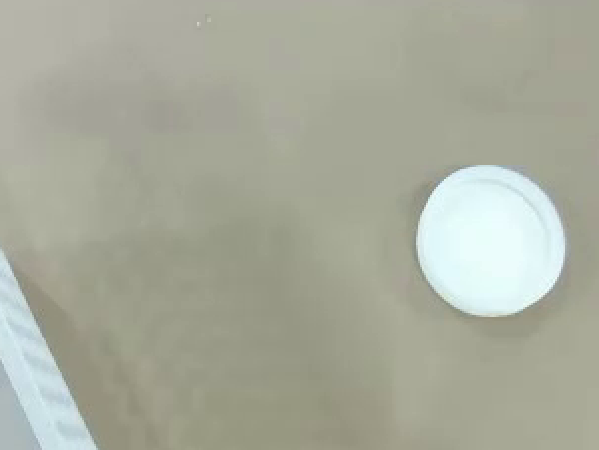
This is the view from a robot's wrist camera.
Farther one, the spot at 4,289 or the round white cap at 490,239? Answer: the round white cap at 490,239
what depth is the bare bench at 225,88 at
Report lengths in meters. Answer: 0.275 meters
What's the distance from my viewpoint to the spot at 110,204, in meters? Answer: 0.261 meters
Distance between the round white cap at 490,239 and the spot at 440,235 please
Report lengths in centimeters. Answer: 1.9 centimeters
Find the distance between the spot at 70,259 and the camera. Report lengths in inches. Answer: 10.0 inches
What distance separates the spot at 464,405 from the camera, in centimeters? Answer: 24.6 centimeters
